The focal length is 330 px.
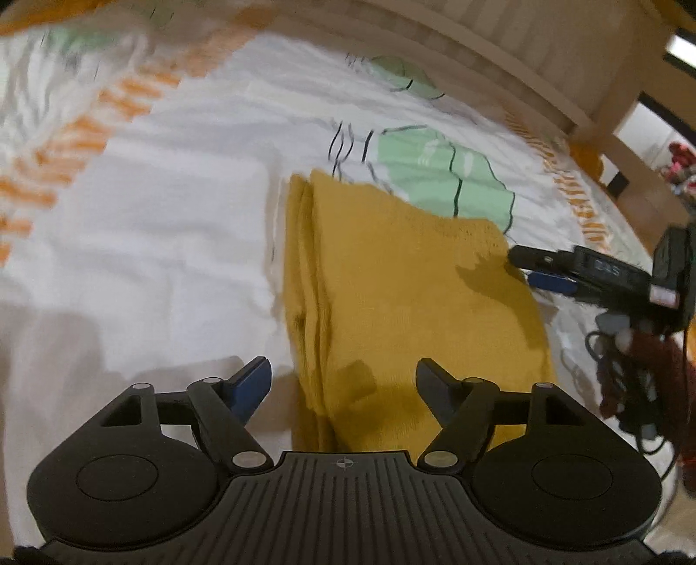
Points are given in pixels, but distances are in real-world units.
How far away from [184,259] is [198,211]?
0.145ft

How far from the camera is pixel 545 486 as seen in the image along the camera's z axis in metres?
0.045

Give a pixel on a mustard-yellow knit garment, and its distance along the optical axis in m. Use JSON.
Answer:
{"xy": [409, 295], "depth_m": 0.212}

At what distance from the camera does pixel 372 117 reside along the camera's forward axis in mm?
397

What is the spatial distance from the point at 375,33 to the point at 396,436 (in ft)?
3.491

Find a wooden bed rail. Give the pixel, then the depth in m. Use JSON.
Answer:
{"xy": [500, 57], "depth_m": 0.791}

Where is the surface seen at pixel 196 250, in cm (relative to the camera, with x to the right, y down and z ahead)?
(-8.9, -2.4, 18.1)

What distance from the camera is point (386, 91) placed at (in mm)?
523

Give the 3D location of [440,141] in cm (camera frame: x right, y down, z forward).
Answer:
(14.0, -21.6, 41.7)

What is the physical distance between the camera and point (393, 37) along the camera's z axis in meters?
0.776

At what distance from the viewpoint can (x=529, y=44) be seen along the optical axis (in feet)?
2.468

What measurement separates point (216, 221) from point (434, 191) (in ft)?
0.812

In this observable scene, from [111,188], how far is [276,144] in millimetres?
158

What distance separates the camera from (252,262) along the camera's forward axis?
0.633ft

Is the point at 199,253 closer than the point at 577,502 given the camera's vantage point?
No

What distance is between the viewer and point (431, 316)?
8.17 inches

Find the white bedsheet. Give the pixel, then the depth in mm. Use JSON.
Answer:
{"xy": [174, 244], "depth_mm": 178}

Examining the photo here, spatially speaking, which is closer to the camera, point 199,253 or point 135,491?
point 135,491

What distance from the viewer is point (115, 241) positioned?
0.161 metres

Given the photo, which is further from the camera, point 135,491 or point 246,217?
point 246,217
